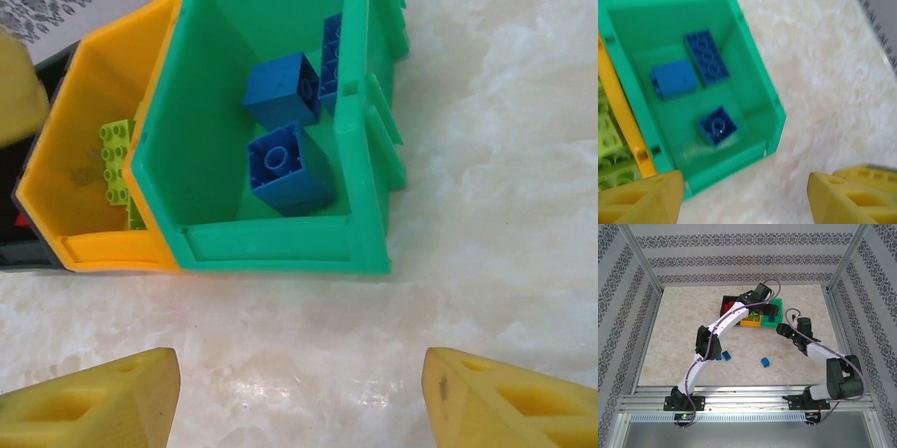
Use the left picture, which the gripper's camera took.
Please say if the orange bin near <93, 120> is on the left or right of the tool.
Left
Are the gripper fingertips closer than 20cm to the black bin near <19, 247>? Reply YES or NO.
NO
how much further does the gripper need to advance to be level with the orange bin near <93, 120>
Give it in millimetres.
Approx. 226mm
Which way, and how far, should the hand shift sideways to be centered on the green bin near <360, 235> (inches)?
Right 1.0in
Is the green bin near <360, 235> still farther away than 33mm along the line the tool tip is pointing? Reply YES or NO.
YES
